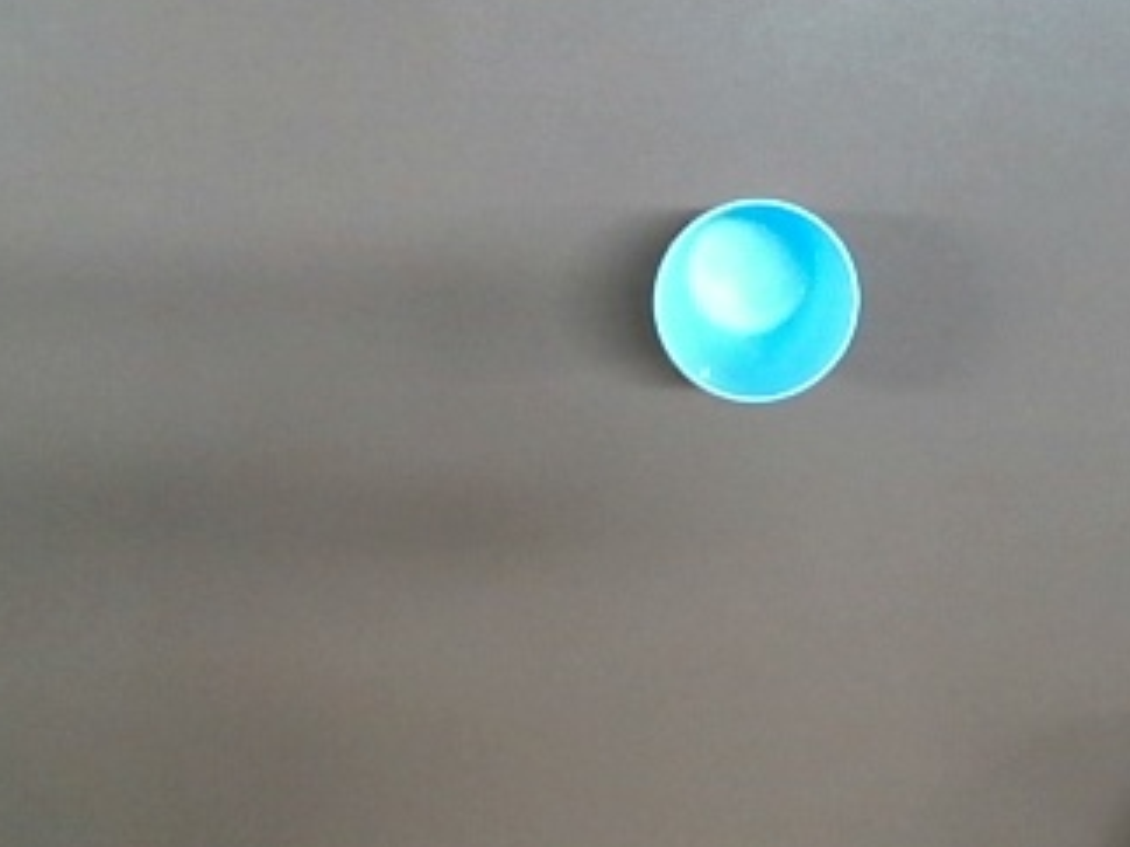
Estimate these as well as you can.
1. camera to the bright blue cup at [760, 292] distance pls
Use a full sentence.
The z-distance from the camera to the bright blue cup at [760, 292] is 57.4cm.
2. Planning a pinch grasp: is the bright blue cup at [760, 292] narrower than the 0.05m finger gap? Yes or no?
no
